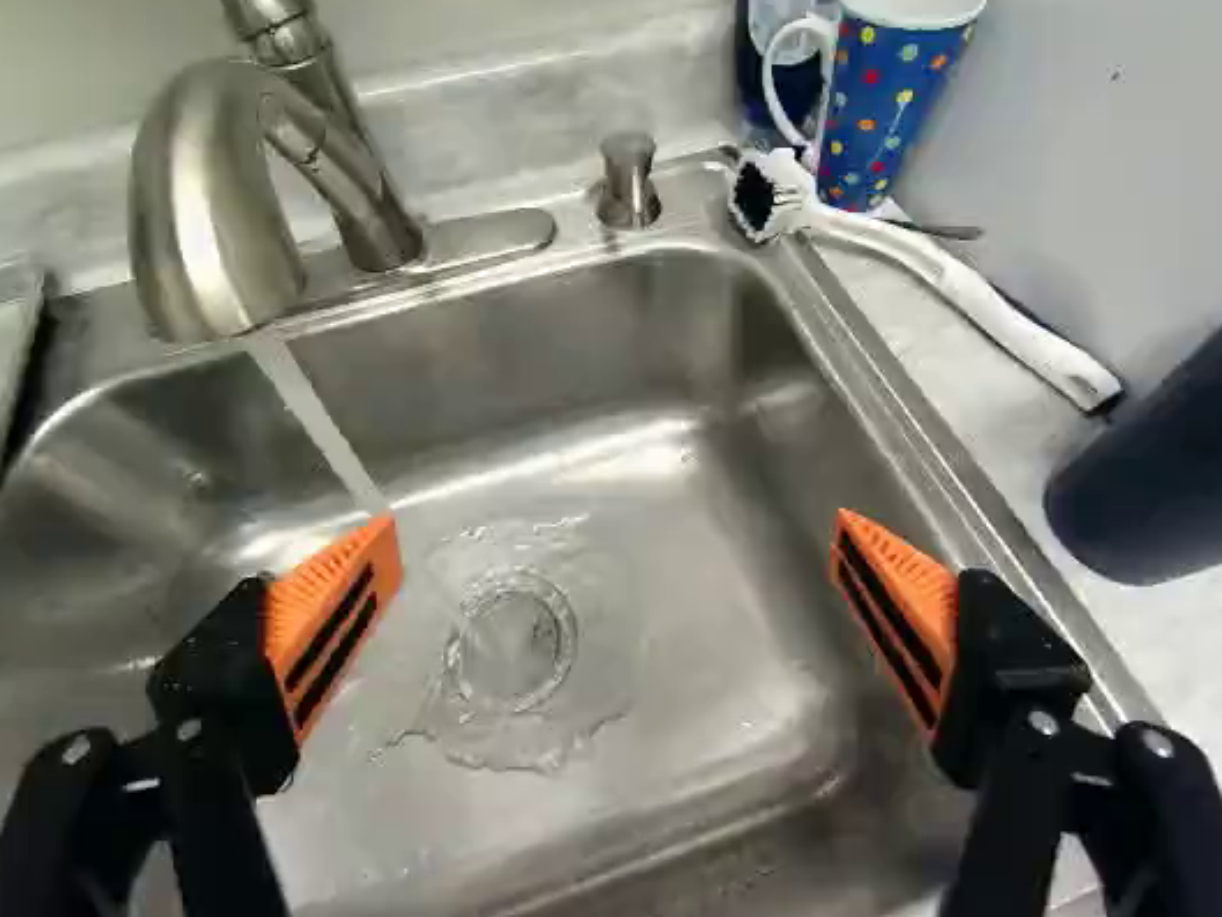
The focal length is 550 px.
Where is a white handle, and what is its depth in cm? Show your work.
Location: (1054, 356)
Edges: (833, 208), (1113, 396)
Span in the image = √((1113 − 833)² + (396 − 208)²) = 337 px
Actual span ≈ 20.7 cm
Depth = focal length × actual span ÷ span in the image = 550 × 20.7 ÷ 337 = 33.8 cm
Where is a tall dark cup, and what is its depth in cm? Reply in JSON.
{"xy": [1206, 472], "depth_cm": 20.7}
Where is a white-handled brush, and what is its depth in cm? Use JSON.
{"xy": [770, 199], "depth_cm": 39.2}
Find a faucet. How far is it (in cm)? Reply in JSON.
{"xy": [215, 264], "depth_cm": 17.2}
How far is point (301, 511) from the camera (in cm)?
51.1
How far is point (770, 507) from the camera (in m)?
0.49
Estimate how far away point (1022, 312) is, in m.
0.35
